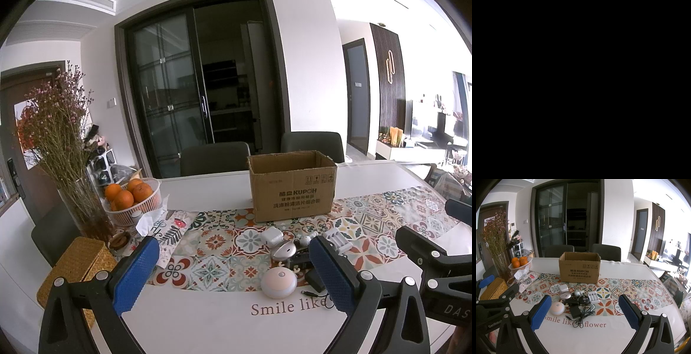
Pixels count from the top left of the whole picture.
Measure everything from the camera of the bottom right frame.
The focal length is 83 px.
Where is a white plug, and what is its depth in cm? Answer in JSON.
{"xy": [564, 288], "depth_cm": 43.4}
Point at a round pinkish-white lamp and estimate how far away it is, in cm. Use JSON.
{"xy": [557, 308], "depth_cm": 32.1}
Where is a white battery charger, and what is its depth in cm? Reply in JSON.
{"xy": [594, 297], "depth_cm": 41.5}
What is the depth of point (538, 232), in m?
1.554
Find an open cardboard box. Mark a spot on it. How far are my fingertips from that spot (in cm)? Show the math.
Where the fingertips would meet: at (585, 294), depth ≈ 12.9 cm
Open cardboard box: at (579, 268), depth ≈ 45.1 cm
Ahead = object depth - fingertip depth = 45.1 - 12.9 = 32.2 cm
Right of the fingertips ≈ -2.9 cm
Down from the fingertips ≈ -5.3 cm
Distance = √(ahead² + right² + down²) = √(32.2² + (-2.9)² + (-5.3)²) = 32.8 cm
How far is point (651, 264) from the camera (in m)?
1.963
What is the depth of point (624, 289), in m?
0.472
